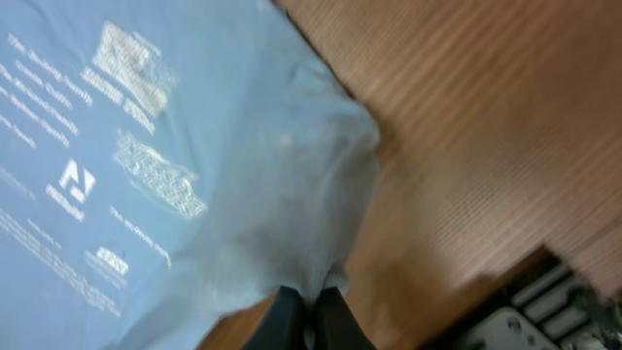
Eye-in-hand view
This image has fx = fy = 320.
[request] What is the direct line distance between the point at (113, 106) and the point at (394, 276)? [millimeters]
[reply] 329 mm
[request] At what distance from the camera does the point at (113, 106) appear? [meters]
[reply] 0.323 m
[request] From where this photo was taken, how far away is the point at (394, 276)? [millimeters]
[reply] 297 mm
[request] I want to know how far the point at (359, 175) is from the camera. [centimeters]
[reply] 27.9 cm
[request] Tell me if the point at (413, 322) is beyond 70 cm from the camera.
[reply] no
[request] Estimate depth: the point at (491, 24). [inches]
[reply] 9.1 in
